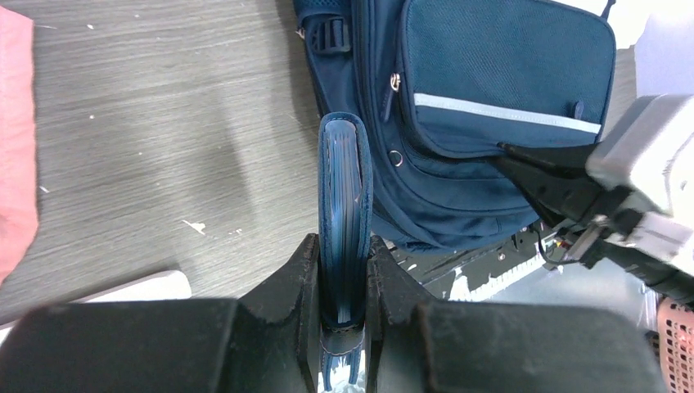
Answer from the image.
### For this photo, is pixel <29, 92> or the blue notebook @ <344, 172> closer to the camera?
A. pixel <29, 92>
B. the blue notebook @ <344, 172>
B. the blue notebook @ <344, 172>

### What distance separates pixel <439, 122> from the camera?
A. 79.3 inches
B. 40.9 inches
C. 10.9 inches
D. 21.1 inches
C. 10.9 inches

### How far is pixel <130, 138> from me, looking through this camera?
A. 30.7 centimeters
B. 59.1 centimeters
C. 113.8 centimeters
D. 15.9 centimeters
A. 30.7 centimeters

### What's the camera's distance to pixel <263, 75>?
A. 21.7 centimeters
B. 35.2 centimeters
B. 35.2 centimeters

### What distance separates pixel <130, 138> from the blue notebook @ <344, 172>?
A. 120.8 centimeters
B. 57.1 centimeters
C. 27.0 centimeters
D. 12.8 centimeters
C. 27.0 centimeters

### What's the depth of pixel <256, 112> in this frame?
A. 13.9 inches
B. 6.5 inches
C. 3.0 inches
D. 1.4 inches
A. 13.9 inches

